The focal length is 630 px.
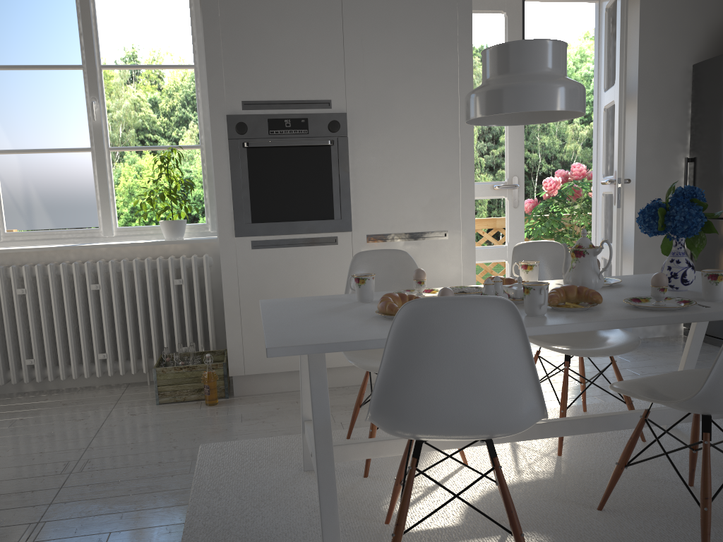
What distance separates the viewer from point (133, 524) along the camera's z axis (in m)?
2.05

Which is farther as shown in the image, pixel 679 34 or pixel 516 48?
pixel 679 34

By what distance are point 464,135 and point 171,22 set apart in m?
9.86

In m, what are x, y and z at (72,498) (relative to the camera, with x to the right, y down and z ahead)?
(-1.04, 0.73, 2.25)

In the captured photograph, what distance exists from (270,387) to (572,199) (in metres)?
3.69

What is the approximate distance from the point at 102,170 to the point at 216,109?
1.00m

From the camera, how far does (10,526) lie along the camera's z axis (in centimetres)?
207

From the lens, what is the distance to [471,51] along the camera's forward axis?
10.8ft

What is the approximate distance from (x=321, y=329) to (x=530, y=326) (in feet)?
1.86

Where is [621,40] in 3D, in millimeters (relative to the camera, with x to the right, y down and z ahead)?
(1558, -1527, 3747)

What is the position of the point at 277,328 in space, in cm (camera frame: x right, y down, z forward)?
(-24, 9, 179)

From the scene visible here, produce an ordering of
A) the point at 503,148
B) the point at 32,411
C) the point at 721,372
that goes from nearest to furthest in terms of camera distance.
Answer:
the point at 721,372 < the point at 32,411 < the point at 503,148

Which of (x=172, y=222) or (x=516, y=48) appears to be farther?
(x=172, y=222)

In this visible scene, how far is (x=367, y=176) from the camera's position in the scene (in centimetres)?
329

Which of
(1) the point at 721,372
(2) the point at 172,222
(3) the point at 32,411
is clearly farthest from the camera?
(2) the point at 172,222

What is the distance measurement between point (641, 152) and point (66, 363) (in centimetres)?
379

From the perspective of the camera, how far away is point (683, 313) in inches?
69.2

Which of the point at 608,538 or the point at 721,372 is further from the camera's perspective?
the point at 608,538

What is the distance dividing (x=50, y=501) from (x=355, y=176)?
203 centimetres

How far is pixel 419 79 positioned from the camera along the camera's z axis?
3.27 m

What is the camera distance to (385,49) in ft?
10.5

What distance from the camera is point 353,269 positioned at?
103 inches

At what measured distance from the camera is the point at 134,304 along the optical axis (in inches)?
144
